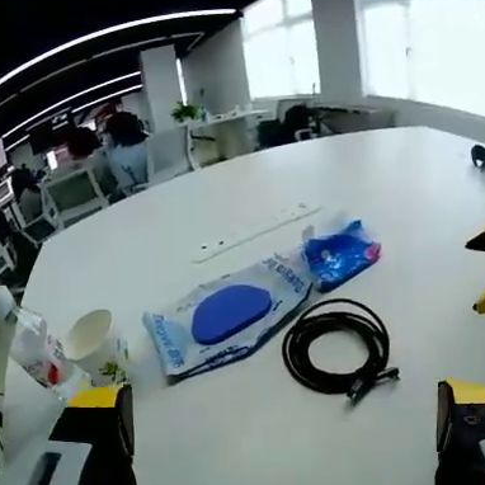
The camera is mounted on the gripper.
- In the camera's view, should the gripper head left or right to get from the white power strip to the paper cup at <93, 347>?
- left
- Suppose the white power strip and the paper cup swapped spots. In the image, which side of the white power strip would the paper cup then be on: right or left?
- right
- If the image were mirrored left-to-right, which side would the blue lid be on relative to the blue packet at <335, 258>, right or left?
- right
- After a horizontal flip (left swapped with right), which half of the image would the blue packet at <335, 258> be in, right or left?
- left
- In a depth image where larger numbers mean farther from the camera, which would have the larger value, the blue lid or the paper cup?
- the blue lid
